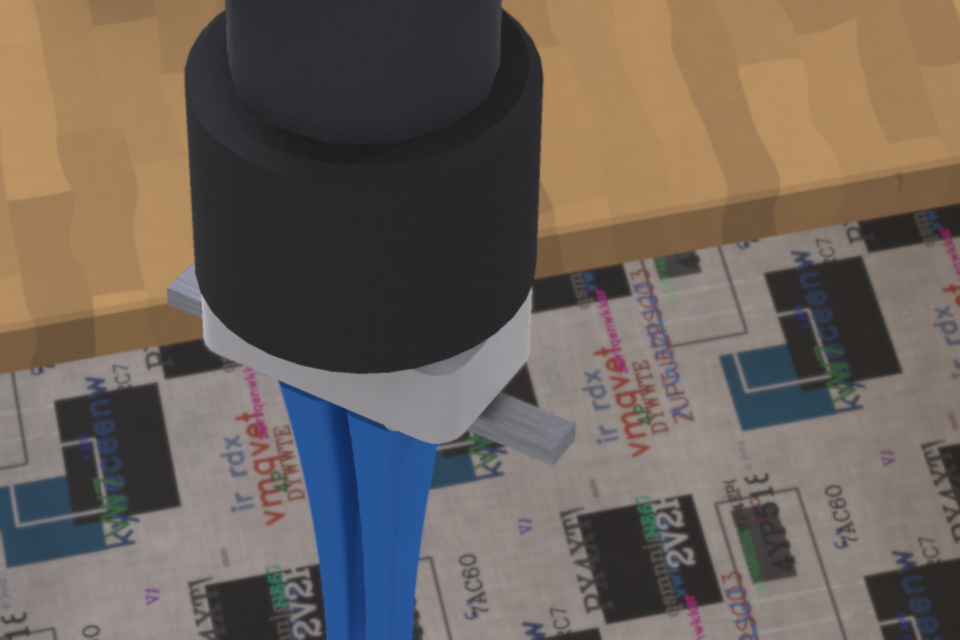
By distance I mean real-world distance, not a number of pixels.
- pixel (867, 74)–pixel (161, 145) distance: 271 millimeters.
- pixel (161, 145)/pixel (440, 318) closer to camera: Pixel (440, 318).
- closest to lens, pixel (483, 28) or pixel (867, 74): Pixel (483, 28).
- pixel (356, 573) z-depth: 759 millimeters.
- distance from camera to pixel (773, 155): 1194 millimeters.
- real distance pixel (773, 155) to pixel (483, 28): 569 millimeters.
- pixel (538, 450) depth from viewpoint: 693 millimeters.
